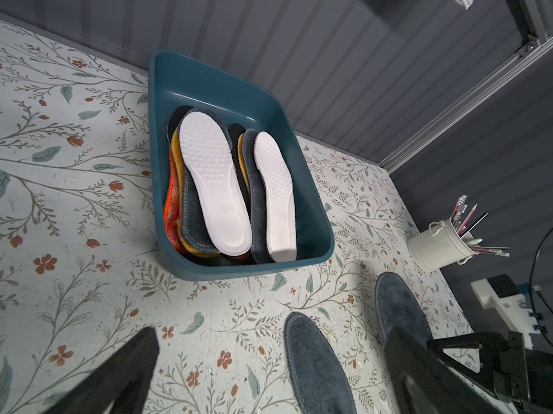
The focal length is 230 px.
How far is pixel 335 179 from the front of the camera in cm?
58.6

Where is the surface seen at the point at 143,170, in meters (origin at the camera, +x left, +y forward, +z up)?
(0.182, 0.313, 0.047)

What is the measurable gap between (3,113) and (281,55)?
428 mm

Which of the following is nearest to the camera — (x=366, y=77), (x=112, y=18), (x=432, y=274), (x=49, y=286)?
(x=49, y=286)

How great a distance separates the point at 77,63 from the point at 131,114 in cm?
10.3

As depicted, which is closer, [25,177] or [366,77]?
[25,177]

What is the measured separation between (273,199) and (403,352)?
0.908 feet

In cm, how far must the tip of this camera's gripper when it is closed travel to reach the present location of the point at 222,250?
17.1

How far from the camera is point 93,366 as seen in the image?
0.19m

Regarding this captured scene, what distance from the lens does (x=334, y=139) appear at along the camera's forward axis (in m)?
0.69

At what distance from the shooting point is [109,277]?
0.23 metres

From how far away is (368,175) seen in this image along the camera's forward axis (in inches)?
27.82

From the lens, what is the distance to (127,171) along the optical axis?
298mm

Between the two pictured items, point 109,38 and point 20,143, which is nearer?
point 20,143

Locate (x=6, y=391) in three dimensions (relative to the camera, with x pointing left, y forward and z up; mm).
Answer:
(197, 164, -126)

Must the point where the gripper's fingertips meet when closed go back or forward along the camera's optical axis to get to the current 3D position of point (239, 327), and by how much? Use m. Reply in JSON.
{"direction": "forward", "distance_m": 0.183}

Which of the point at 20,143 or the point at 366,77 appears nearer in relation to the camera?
the point at 20,143

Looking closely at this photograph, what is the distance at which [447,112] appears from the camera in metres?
0.69

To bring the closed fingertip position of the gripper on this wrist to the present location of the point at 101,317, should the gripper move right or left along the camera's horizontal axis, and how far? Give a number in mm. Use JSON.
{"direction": "left", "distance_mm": 161}

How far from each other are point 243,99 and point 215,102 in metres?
0.06

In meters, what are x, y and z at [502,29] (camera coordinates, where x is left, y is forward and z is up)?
(-0.504, 0.532, 0.372)

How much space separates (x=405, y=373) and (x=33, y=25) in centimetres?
59.1

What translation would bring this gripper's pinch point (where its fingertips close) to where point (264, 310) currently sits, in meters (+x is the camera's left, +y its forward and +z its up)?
(0.013, 0.213, -0.078)

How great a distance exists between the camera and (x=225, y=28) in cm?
41.6

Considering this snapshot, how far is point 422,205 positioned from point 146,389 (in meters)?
0.82

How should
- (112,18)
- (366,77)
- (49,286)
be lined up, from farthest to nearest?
1. (366,77)
2. (112,18)
3. (49,286)

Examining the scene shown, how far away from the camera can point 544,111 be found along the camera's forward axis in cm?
54.8
